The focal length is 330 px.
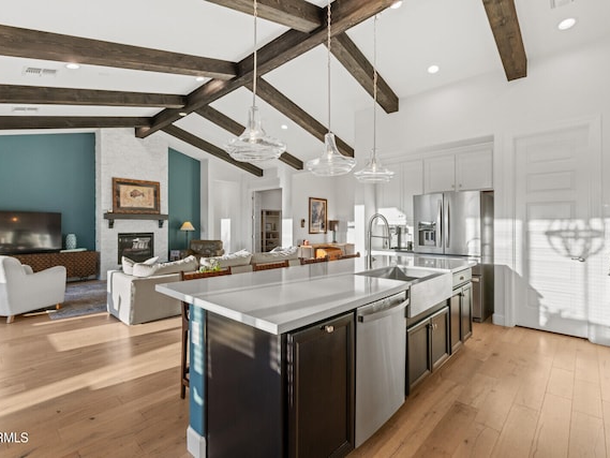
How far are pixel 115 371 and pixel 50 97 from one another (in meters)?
4.26

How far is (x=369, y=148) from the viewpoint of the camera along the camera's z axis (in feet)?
17.7

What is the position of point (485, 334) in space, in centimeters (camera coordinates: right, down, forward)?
(205, 120, 383)

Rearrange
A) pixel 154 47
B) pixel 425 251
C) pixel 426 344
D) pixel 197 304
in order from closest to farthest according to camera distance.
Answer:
pixel 197 304
pixel 426 344
pixel 154 47
pixel 425 251

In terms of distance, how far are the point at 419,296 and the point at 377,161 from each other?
1528 millimetres

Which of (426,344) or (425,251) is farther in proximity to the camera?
(425,251)

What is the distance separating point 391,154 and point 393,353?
383 cm

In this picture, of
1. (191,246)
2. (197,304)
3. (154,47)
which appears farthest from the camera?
(191,246)

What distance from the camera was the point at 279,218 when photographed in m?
10.9

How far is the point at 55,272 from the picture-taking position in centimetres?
453

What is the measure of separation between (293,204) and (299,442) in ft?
26.0

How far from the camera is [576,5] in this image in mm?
3135

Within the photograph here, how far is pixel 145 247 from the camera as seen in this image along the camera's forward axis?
8.12 meters

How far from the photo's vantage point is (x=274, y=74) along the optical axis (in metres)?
5.30

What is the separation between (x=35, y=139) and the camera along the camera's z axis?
670cm

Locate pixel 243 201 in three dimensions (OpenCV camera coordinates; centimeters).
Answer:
(-192, -87, 1031)

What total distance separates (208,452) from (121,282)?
311cm

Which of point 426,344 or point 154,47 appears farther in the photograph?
point 154,47

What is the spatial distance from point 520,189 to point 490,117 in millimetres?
972

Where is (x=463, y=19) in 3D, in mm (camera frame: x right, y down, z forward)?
(1658, -2189, 3513)

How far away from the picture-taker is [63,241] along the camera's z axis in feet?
23.6

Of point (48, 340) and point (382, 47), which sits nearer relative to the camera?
point (48, 340)

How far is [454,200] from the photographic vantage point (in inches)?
172
